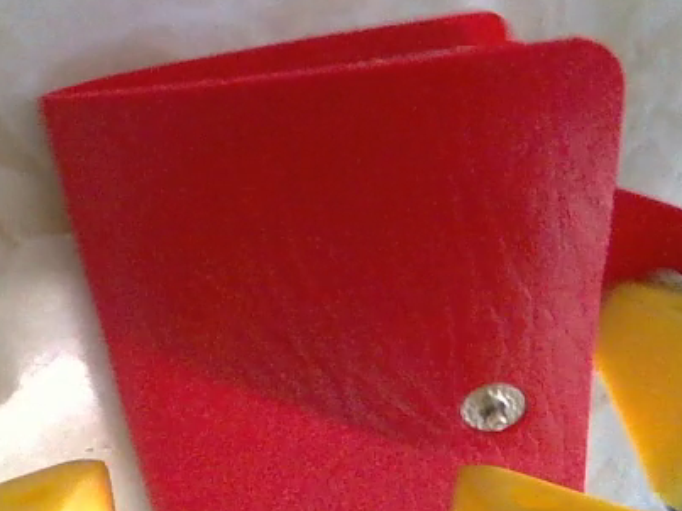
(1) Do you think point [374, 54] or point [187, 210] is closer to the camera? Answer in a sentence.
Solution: Comparing point [374, 54] and point [187, 210], the smaller distance from the camera belongs to point [187, 210].
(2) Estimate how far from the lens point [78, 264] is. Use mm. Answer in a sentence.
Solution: Point [78, 264] has a depth from the camera of 102 mm.
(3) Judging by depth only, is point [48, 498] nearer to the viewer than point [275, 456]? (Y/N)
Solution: Y.
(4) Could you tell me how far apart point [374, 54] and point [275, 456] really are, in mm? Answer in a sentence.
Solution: Measured in 3D, the distance from point [374, 54] to point [275, 456] is 73 mm.
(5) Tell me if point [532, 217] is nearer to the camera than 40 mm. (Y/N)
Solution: N.
